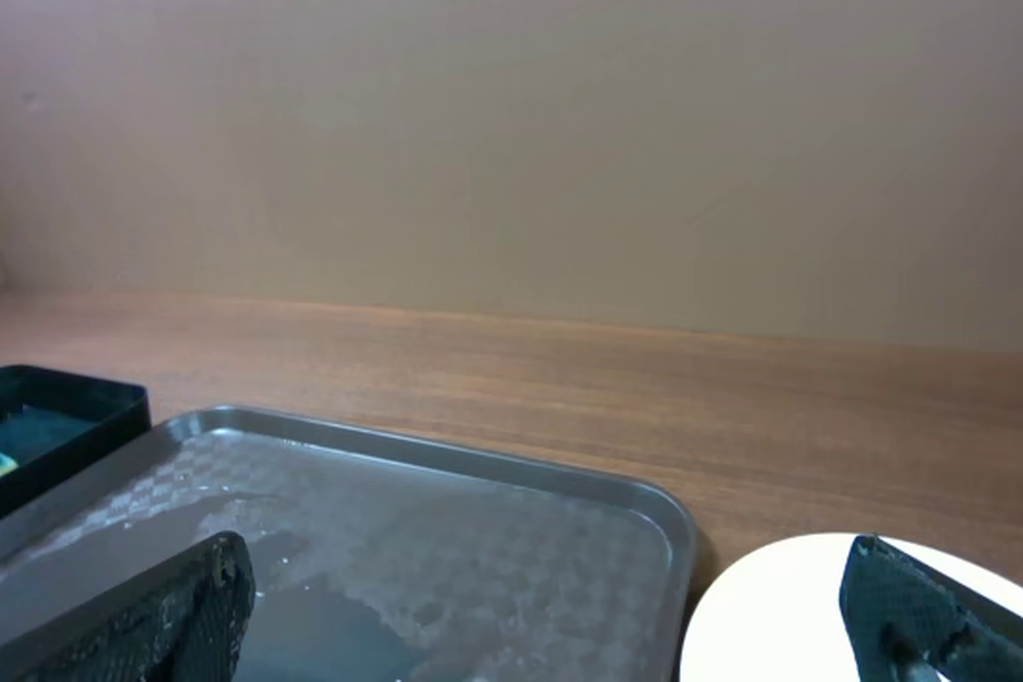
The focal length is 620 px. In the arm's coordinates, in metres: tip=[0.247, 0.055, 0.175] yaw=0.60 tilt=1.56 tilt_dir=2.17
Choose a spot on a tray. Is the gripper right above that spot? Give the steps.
Tray: pixel (518, 501)
Spot straight below the gripper: below the picture
Gap right in the picture ≈ -0.026 m
Gap up in the picture ≈ 0.240 m
Picture right, in the arm's axes = (cos(yaw), sin(yaw)) = (cos(0.60), sin(0.60)) = (0.825, 0.565)
Picture up, in the arm's axes = (-sin(yaw), cos(yaw)) = (-0.565, 0.825)
Move = gap right * picture right + gap up * picture up = -0.026 * (0.825, 0.565) + 0.240 * (-0.565, 0.825) = (-0.157, 0.183) m
New position = tip + move = (0.247, 0.055) + (-0.157, 0.183) = (0.090, 0.238) m
Length of the move = sqrt((-0.157)^2 + 0.183^2) = 0.241 m
Lined up (within 0.02 m)? 0.241 >= 0.02, so no
